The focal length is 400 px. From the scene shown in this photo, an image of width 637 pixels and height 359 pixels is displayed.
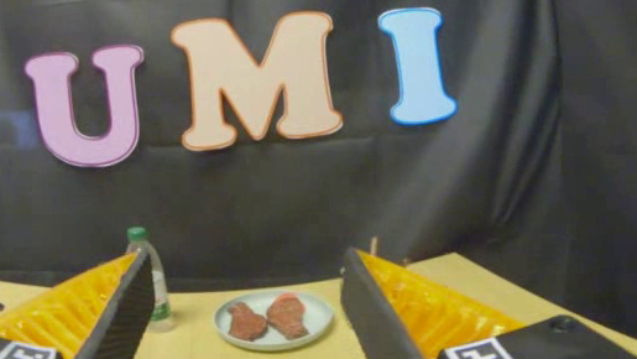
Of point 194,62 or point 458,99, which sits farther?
point 458,99

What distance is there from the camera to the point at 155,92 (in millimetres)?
849

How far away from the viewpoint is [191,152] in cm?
89.7

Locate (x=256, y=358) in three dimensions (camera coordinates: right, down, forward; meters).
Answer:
(-0.088, 0.346, 0.610)

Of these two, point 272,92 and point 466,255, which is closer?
point 272,92

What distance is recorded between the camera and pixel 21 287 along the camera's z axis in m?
0.76

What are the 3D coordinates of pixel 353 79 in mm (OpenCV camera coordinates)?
(85, -265, 928)

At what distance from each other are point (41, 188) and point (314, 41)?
0.79 m

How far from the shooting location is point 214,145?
89.6 centimetres

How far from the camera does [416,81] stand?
949 millimetres

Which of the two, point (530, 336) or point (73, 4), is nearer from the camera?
point (530, 336)

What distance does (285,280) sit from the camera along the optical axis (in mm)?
986

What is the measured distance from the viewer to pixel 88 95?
0.82m

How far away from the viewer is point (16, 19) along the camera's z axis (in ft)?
2.42

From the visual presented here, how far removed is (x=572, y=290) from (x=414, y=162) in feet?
2.23

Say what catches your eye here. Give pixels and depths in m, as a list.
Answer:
- green cap [136, 234]: 0.622 m
- small plate [275, 320]: 0.701 m

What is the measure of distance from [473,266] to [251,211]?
542 mm

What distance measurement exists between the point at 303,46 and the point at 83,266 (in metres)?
0.83
